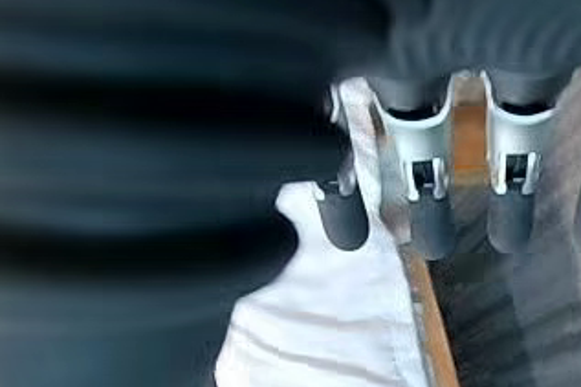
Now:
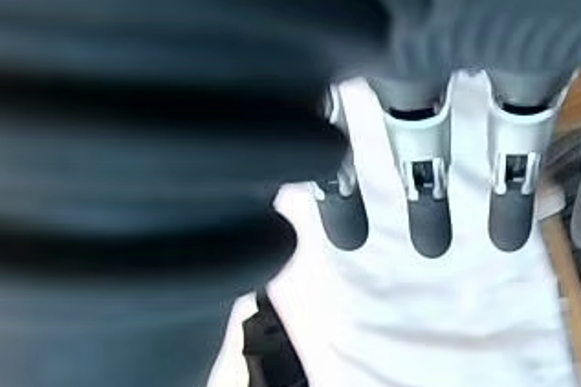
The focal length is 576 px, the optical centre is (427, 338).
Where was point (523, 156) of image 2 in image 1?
on the gripper
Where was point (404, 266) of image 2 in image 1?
hidden
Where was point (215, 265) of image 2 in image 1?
on the gripper
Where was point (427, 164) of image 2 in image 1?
on the gripper
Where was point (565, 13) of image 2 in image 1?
on the gripper
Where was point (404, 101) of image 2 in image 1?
on the gripper
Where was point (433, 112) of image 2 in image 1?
on the gripper
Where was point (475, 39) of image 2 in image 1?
on the gripper
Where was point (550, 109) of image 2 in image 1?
on the gripper
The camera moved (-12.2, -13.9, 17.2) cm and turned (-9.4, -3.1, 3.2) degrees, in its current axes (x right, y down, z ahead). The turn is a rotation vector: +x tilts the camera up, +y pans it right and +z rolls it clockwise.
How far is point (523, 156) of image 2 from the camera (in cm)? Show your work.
Same point in image 1: it moves with the camera, so can't triangulate
Depth by eye ≈ 15.0 cm
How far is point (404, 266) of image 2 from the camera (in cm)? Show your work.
Same point in image 1: hidden, so can't triangulate
Depth by eye ≈ 52.1 cm
